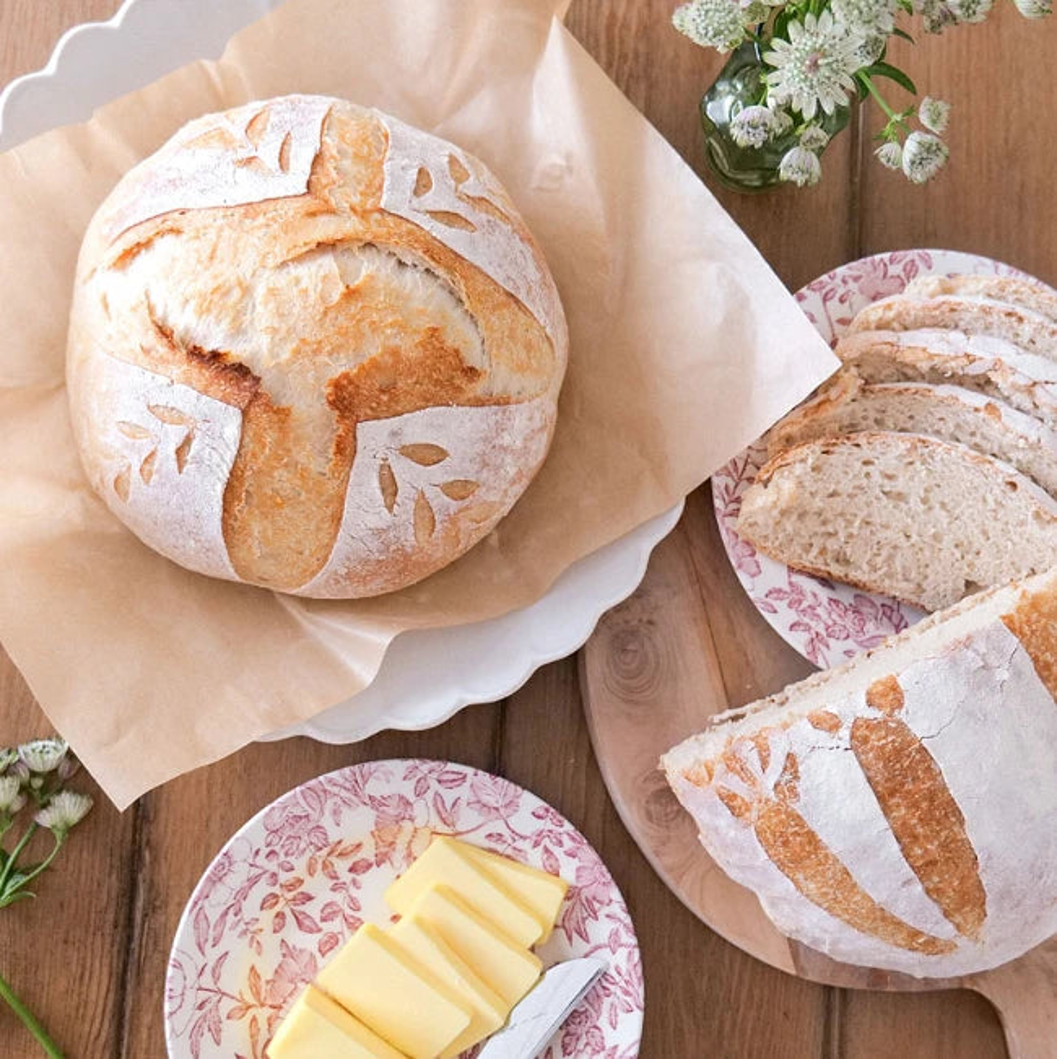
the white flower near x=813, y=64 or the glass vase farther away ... The glass vase.
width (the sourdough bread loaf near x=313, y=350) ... 18.6 centimetres.
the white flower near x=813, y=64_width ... 3.5 centimetres.
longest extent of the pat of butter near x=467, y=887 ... 5.9 centimetres.
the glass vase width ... 6.1 centimetres.
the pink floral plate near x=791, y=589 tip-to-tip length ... 16.7 centimetres.
